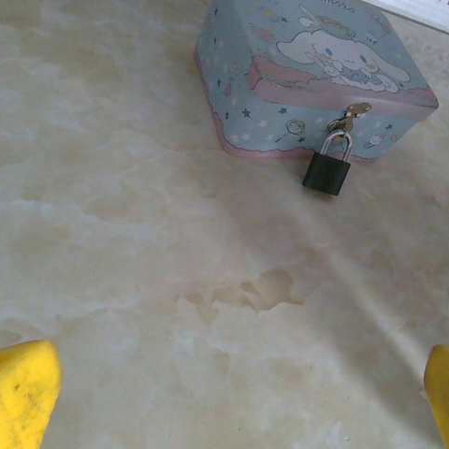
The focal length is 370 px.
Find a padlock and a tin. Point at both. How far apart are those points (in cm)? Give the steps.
Padlock: pixel (327, 170), depth ~ 28.8 cm
Tin: pixel (255, 89), depth ~ 23.5 cm
Gap across the image ~ 7.3 cm
Depth gap = 28.8 - 23.5 = 5.3 cm
Straight-line distance = sqrt(gap across the image**2 + depth gap**2) = sqrt(7.3**2 + 5.3**2) = 9.0 cm
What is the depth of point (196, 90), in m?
0.308
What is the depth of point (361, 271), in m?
0.280
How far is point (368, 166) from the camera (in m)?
0.348
